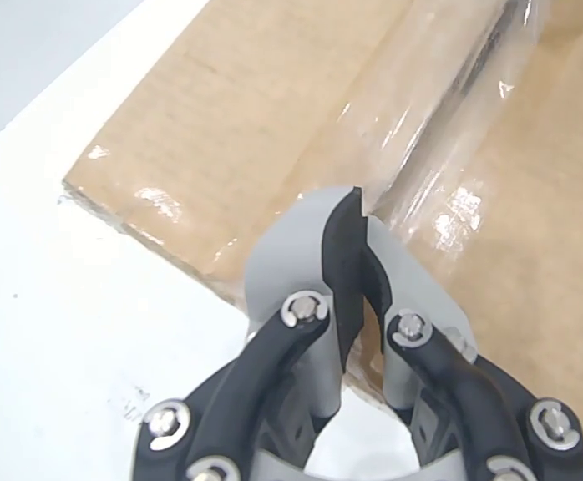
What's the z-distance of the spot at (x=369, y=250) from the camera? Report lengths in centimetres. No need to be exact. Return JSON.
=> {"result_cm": 11}
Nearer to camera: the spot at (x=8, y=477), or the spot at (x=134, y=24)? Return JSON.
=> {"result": "spot at (x=8, y=477)"}
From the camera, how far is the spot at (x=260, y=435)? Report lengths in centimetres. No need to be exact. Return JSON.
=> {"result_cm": 7}
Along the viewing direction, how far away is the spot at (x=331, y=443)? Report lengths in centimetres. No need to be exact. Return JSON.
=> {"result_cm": 28}
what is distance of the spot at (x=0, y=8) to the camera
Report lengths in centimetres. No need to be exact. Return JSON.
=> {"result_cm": 138}
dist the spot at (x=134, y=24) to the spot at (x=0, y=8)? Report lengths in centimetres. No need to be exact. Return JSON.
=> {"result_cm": 138}
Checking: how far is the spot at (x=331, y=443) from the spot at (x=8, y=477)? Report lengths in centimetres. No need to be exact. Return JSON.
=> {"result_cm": 25}
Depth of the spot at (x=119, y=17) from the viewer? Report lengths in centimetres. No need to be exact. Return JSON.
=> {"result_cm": 127}
